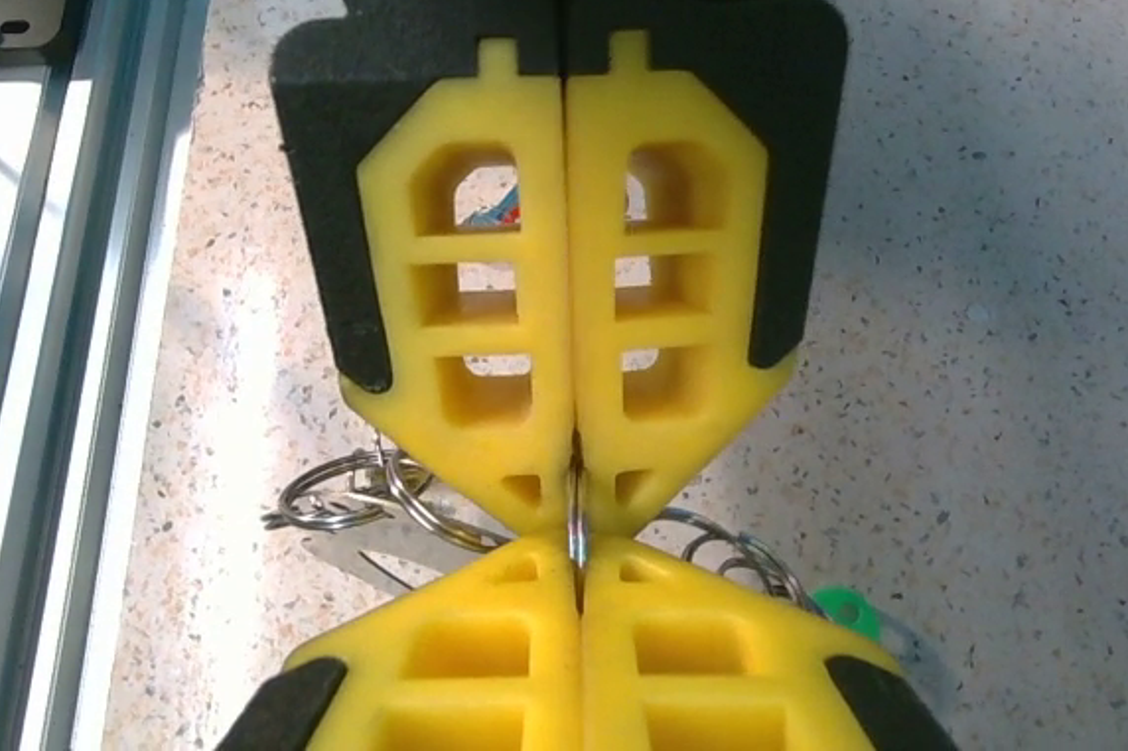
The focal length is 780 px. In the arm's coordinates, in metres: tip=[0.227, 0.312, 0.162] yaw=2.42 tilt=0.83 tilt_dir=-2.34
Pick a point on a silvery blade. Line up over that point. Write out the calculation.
Silvery blade: at (387, 548)
Going straight down, the gripper lands at: (554, 581)
Error right in the picture ~ -0.051 m
Error up in the picture ~ 0.010 m
Picture right, in the arm's axes = (cos(yaw), sin(yaw)) = (cos(2.42), sin(2.42)) = (-0.751, 0.661)
Picture up, in the arm's axes = (-sin(yaw), cos(yaw)) = (-0.661, -0.751)
Move = error right * picture right + error up * picture up = -0.051 * (-0.751, 0.661) + 0.010 * (-0.661, -0.751) = (0.032, -0.041) m
Goal = tip + move = (0.227, 0.312) + (0.032, -0.041) = (0.259, 0.271) m
Length of the move = sqrt(0.032**2 + (-0.041)**2) = 0.052 m
Lined up to begin with (within 0.02 m)? 0.052 >= 0.02, so no
